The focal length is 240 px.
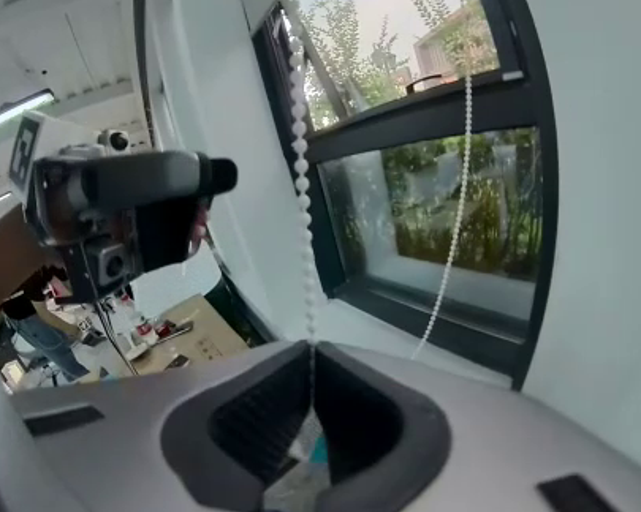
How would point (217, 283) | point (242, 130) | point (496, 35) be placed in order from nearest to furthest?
point (496, 35) → point (242, 130) → point (217, 283)

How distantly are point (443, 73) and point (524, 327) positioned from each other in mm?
726

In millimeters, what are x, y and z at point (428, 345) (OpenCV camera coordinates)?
(320, 273, 672)

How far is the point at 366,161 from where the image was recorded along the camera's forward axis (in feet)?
2.64

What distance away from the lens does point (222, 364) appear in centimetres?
8.2

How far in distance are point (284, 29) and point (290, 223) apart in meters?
0.75

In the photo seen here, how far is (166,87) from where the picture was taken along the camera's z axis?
3.838 ft

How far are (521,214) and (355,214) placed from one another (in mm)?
614

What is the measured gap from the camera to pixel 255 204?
788 millimetres

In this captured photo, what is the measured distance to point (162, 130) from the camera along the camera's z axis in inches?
103.45

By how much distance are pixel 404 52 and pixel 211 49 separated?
0.61 m

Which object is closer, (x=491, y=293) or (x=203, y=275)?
(x=491, y=293)

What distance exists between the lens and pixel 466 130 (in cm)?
35.9

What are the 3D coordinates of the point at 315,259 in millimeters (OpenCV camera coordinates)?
(-19, 17, 972)

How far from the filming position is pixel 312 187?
88.7 cm

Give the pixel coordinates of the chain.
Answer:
(303, 150)

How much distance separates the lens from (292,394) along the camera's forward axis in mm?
96

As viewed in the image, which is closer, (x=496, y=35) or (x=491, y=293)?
(x=496, y=35)
